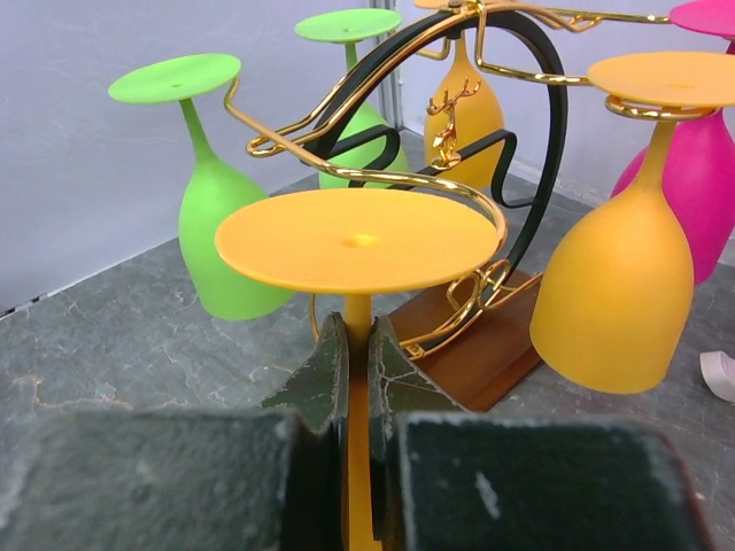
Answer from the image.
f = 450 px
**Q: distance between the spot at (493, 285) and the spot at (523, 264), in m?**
0.103 m

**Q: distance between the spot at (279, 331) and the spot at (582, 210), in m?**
0.407 m

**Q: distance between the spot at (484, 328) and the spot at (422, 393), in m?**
0.358 m

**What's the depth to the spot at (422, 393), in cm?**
8.4 cm

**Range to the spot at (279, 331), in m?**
0.478 m

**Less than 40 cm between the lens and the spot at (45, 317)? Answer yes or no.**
no

